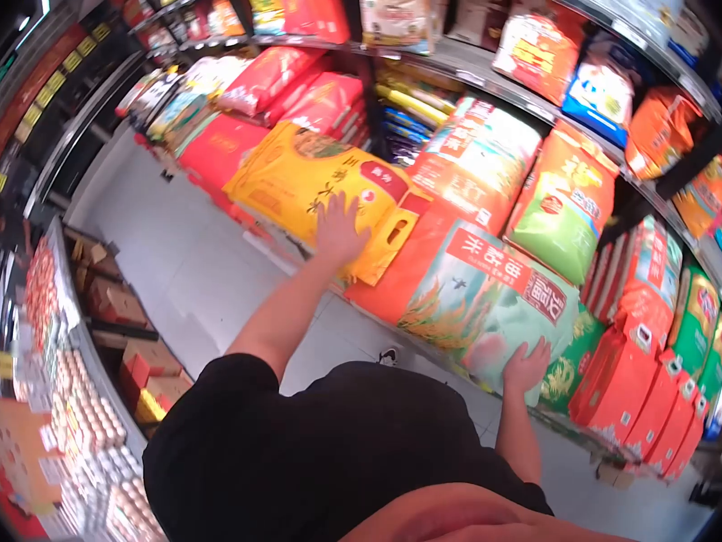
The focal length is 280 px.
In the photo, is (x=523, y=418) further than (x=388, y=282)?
No

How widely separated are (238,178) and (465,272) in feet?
2.19

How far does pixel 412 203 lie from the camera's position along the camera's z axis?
2.292ft

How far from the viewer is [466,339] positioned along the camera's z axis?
2.039ft

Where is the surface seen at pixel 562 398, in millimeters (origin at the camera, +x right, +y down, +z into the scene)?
(720, 454, 721)

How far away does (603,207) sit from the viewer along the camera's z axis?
609 mm

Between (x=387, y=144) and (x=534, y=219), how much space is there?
1.32 metres

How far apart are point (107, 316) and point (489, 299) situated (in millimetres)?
2445

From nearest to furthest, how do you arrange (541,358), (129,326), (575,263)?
(541,358) → (575,263) → (129,326)

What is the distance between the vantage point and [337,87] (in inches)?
49.38

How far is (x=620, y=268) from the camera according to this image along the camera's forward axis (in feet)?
2.61

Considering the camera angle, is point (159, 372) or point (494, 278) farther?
point (159, 372)

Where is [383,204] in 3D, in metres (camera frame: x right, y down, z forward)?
(0.053, -0.159, 0.656)

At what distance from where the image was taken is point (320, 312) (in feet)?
5.79

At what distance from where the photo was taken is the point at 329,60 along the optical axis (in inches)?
54.35

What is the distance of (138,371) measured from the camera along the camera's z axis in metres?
1.32

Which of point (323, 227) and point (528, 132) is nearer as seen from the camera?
point (323, 227)

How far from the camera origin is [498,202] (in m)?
0.80

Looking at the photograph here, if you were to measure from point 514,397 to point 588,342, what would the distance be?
0.58m

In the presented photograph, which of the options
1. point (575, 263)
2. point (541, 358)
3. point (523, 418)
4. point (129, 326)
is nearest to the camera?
point (523, 418)

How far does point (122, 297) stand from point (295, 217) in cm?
223.0

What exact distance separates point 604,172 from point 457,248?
64.5 cm

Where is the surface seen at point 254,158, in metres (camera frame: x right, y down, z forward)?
(-0.306, -0.326, 0.715)
